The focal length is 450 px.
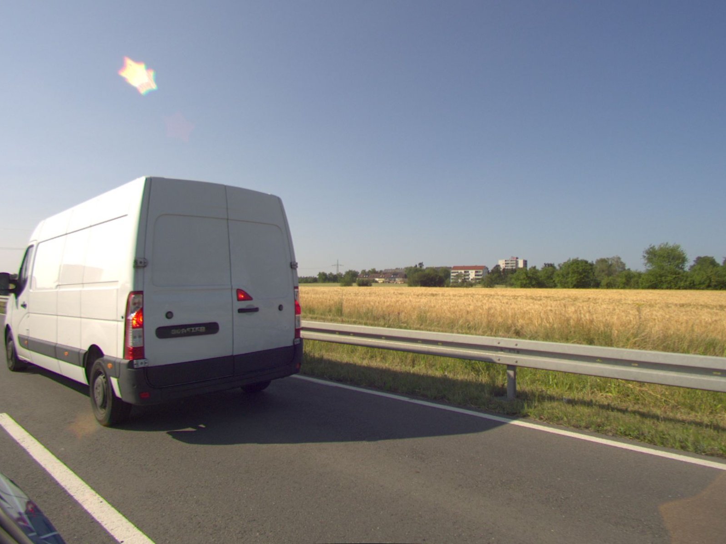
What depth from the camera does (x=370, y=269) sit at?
4.38 m

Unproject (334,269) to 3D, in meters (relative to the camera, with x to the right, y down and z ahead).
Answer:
(-0.25, -0.02, 3.97)

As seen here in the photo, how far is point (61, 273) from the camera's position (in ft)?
18.2

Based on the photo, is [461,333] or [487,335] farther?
[461,333]

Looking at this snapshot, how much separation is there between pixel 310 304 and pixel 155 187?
1710mm

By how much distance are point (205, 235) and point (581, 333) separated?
11.5 metres

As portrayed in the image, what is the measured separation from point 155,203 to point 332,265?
1.57 meters

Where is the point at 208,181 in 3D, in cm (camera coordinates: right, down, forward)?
(-110, -63, 325)

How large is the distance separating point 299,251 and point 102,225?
2521 millimetres

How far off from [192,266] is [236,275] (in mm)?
307

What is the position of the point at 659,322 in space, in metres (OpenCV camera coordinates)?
(8.41, 1.38, 12.70)

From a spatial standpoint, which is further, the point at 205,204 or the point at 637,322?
the point at 637,322

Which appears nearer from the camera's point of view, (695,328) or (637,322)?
(695,328)

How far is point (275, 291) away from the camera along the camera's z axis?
11.4ft

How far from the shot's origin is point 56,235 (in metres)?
6.03

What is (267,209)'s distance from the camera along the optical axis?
3.52 m

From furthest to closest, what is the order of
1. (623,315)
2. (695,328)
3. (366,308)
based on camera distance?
(623,315) > (695,328) > (366,308)

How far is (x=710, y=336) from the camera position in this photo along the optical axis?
415 inches

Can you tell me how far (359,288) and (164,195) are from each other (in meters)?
1.84

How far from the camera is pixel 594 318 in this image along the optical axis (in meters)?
13.3

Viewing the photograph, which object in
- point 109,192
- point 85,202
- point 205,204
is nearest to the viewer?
point 205,204

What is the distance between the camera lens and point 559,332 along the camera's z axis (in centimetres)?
1258

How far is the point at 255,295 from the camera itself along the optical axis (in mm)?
3379
